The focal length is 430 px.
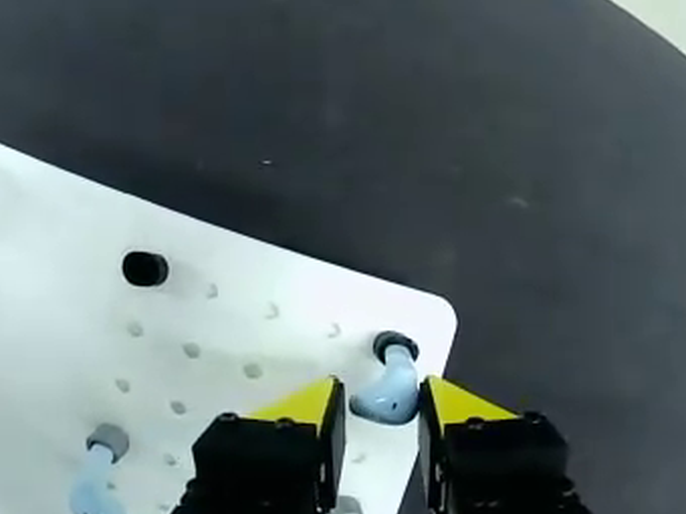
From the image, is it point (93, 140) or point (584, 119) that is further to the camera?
point (584, 119)

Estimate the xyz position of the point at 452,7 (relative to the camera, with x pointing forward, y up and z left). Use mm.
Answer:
(155, 106, -44)

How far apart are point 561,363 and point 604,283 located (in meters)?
0.040

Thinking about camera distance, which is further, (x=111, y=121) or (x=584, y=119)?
(x=584, y=119)

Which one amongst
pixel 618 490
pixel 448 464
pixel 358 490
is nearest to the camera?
pixel 448 464

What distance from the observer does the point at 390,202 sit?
0.145 metres

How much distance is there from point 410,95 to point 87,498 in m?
0.171

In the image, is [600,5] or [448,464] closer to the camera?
[448,464]

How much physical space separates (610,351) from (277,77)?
6.88 inches

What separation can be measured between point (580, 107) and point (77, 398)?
23.1 centimetres

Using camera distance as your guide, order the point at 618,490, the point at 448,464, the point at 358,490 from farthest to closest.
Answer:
1. the point at 618,490
2. the point at 358,490
3. the point at 448,464

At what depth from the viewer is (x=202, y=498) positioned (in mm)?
68

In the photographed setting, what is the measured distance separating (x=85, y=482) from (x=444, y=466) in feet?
0.324

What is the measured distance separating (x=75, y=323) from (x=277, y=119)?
9.9 cm

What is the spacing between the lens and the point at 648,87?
6.68 inches

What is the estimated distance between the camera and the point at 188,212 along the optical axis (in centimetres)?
13.5

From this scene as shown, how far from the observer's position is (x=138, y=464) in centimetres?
12.2

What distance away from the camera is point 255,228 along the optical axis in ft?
0.453

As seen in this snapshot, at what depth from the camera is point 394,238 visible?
14.5 centimetres

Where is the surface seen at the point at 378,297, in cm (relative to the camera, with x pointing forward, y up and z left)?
(13.6, -1.3, -1.1)

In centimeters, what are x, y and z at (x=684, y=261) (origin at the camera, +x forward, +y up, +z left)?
(16.6, -0.5, -17.2)

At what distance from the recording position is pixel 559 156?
157mm

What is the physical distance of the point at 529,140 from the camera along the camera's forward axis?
0.509ft
